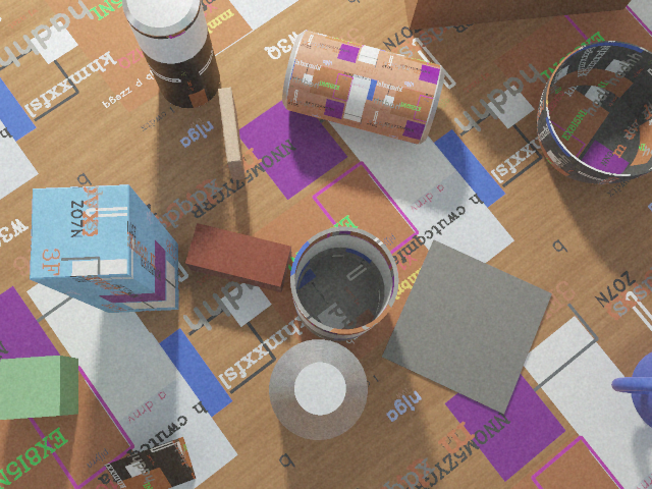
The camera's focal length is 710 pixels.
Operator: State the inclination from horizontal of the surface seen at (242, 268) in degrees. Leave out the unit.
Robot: 0
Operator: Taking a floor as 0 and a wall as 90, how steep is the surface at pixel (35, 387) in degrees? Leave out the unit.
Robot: 0
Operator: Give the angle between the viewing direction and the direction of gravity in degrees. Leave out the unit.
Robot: 12
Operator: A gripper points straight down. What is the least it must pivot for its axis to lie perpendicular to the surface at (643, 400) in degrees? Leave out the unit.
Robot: 90
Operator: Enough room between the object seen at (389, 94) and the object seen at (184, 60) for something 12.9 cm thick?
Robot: No
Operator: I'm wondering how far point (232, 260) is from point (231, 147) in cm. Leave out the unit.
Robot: 8.9
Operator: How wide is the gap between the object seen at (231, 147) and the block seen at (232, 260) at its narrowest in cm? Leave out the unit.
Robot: 4.9
